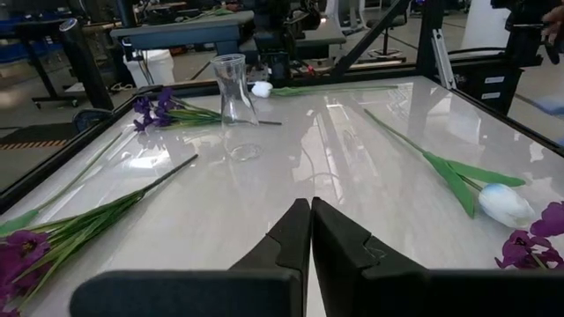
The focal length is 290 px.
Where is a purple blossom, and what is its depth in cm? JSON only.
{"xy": [547, 227], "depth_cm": 20.1}
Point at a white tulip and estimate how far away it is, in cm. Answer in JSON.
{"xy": [504, 205], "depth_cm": 26.1}
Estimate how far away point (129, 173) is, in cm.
42.8
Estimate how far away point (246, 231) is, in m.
0.30
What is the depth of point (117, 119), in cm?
62.4
